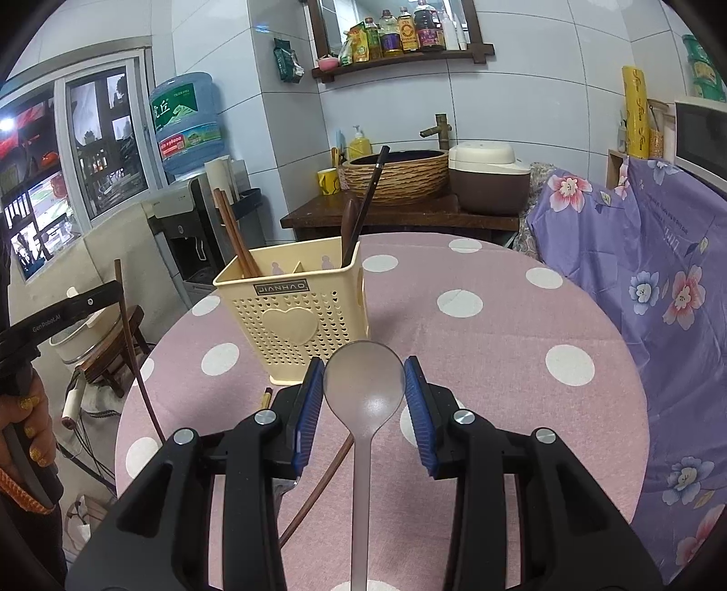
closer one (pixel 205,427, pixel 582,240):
pixel 205,427
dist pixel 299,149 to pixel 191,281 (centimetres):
71.1
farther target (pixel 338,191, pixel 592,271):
pixel 338,191
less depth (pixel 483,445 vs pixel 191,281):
pixel 483,445
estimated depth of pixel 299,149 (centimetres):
100.2
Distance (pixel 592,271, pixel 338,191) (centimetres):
100.6
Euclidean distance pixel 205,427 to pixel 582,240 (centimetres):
86.2
